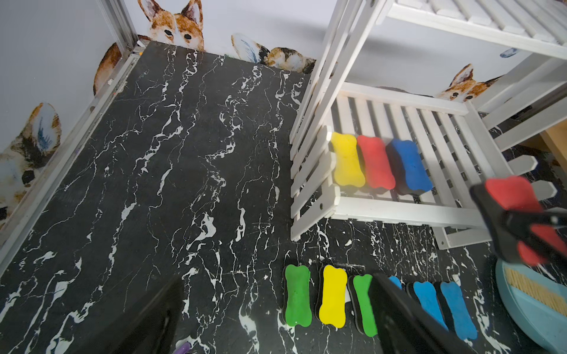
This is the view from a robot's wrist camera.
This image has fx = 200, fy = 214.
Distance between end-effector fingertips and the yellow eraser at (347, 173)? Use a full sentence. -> The Euclidean distance from the gripper fingertips to the yellow eraser at (347, 173) is 16.0 cm.
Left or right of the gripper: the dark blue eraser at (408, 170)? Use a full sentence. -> Compared with the jaws, the dark blue eraser at (408, 170) is off to the right.
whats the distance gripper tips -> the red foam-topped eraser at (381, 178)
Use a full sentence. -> The Euclidean distance from the gripper fingertips to the red foam-topped eraser at (381, 178) is 18.5 cm.
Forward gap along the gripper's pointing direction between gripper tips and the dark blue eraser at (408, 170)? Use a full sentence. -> The fingertips would draw even with the dark blue eraser at (408, 170) after a forward move of 15.2 cm.
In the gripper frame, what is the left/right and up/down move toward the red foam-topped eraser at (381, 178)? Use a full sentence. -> The in-plane displacement from the gripper axis to the red foam-topped eraser at (381, 178) amounts to 12.0 cm to the right and 2.1 cm down.
